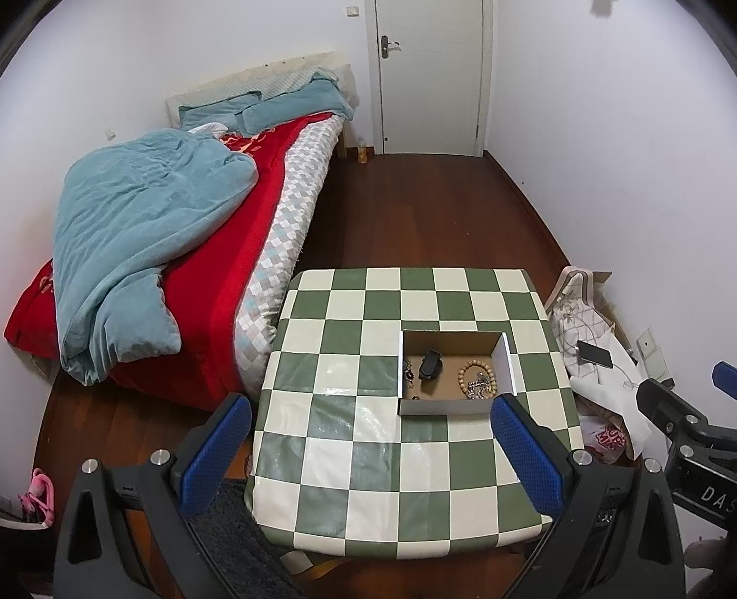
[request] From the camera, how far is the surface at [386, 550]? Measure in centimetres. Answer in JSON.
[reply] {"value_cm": 30.1}
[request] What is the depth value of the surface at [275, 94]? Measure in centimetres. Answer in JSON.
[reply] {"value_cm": 173.0}
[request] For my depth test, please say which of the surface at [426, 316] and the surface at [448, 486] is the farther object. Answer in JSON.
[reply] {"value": "surface at [426, 316]"}
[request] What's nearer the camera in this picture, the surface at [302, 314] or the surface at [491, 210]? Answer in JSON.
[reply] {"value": "surface at [302, 314]"}
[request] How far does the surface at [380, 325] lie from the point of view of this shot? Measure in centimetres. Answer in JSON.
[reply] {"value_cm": 56.6}
